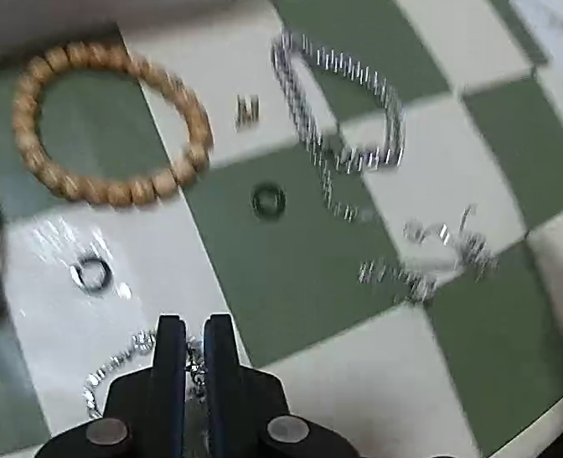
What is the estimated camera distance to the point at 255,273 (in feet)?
0.64

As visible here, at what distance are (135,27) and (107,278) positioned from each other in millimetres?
114

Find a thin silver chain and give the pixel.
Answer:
(120, 366)

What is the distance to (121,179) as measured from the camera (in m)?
0.19

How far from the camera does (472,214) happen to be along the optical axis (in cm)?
23.2

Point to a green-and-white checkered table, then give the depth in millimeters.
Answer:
(353, 28), 247 millimeters

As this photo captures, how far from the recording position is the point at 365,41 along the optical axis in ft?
0.81

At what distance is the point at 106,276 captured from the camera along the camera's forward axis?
177 mm

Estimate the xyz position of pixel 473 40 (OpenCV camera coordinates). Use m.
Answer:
(0.116, -0.106, 0.272)

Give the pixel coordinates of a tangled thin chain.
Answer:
(428, 255)

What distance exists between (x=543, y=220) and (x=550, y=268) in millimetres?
25

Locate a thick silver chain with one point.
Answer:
[342,103]

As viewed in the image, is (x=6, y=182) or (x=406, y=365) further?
(x=406, y=365)

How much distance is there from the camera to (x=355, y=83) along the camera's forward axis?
23.5 cm

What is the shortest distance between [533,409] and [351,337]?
0.340 ft

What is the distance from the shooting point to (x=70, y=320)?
6.66 inches

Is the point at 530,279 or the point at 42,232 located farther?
the point at 530,279

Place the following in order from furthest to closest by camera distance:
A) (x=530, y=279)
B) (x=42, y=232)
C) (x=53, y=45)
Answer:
(x=530, y=279) → (x=53, y=45) → (x=42, y=232)

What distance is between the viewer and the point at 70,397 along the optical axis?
0.16 m

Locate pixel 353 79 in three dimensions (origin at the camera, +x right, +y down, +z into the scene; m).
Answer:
(0.035, -0.070, 0.236)

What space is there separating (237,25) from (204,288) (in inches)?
4.88

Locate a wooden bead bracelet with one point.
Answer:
(111, 127)
